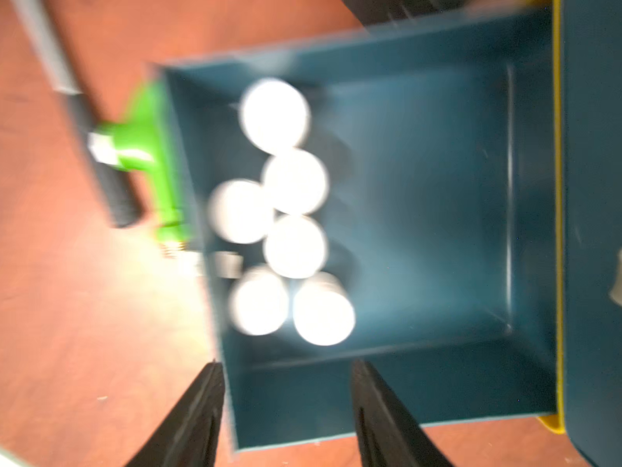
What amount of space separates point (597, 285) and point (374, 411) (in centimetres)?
9.6

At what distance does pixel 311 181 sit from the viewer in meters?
0.139

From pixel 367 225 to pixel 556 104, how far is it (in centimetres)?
10.4

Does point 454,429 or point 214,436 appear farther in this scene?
point 454,429

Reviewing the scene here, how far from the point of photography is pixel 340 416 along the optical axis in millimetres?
159

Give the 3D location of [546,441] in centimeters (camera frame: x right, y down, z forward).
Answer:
(19.5, 16.1, 23.4)

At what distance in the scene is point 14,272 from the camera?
6.71 inches

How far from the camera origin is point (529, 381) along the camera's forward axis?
0.168 m

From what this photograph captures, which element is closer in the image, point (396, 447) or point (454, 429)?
point (396, 447)

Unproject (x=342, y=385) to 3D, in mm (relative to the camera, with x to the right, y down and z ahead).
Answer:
(20, 95, 180)

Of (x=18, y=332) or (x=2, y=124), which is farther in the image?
(x=18, y=332)

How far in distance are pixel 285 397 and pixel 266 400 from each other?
0.012 metres

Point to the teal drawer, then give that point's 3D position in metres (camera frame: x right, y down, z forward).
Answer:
(414,385), at (0.066, 0.091, 0.175)

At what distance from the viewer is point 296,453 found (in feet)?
0.713

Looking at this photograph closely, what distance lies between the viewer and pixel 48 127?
156 millimetres

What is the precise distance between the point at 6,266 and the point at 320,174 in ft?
0.750

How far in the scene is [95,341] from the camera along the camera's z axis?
18.5 centimetres

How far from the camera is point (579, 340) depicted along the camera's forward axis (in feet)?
0.382
